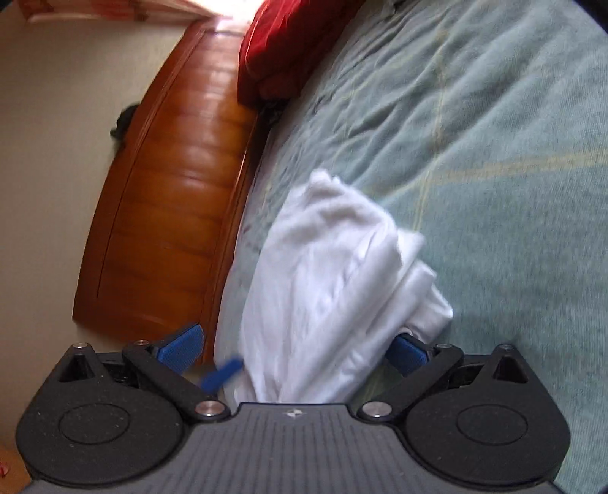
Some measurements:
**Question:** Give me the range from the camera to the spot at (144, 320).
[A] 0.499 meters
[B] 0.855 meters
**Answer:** [B] 0.855 meters

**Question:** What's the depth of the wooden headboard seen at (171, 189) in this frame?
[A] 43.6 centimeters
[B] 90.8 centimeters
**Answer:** [B] 90.8 centimeters

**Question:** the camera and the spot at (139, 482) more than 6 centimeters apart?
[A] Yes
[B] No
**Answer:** [B] No

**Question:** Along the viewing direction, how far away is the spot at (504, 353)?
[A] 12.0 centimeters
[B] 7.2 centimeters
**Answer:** [B] 7.2 centimeters

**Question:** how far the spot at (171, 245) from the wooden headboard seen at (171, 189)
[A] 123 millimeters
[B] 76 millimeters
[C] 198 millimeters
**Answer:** [C] 198 millimeters

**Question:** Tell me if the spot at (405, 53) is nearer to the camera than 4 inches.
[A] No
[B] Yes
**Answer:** [A] No

